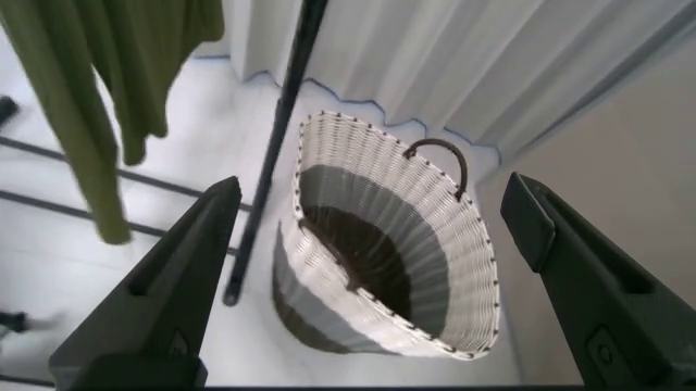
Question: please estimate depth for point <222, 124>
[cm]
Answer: 114.5 cm, roughly.

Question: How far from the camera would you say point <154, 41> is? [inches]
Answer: I'd estimate 19.5 in.

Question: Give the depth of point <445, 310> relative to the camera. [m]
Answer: Point <445, 310> sits about 0.738 m away.

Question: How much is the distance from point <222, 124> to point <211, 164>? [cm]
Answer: Roughly 16.6 cm.

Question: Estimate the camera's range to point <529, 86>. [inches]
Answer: The depth is 48.9 in.

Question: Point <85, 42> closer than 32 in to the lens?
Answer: Yes

